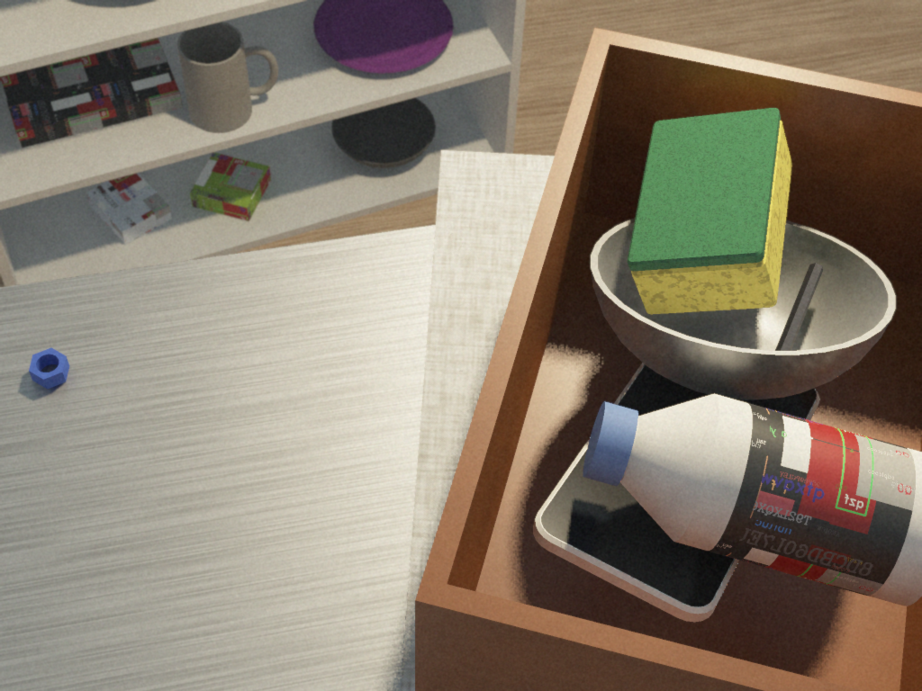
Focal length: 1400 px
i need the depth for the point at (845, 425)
66.2 centimeters

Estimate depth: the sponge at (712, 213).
59.1 centimeters

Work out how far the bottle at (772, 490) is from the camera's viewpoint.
50.5 centimeters

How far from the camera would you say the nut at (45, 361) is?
67.1 centimeters

